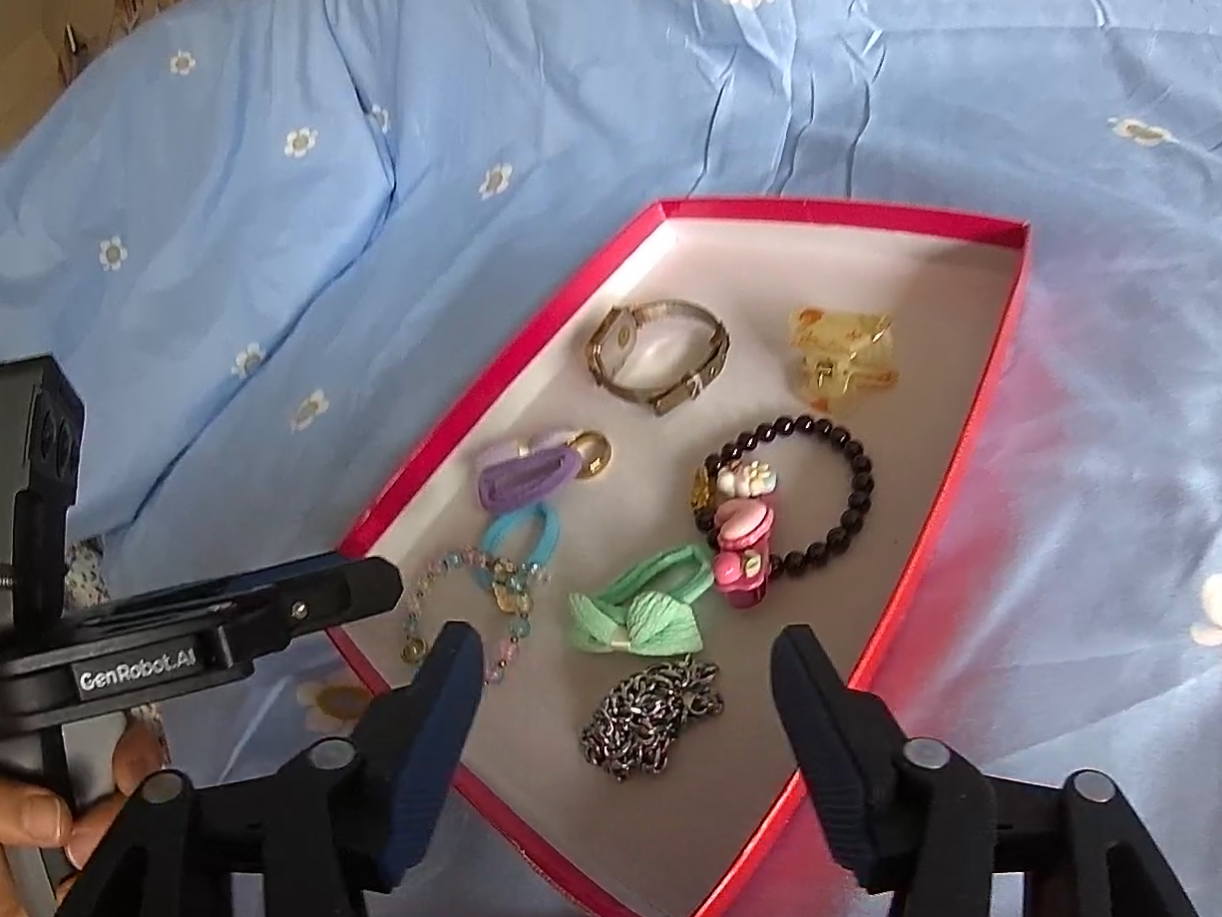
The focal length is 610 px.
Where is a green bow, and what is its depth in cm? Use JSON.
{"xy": [633, 617], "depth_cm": 18.1}
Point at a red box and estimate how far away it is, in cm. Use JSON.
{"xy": [655, 855], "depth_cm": 14.4}
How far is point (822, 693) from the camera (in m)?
0.088
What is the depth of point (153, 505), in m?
0.532
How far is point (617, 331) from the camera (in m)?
0.284
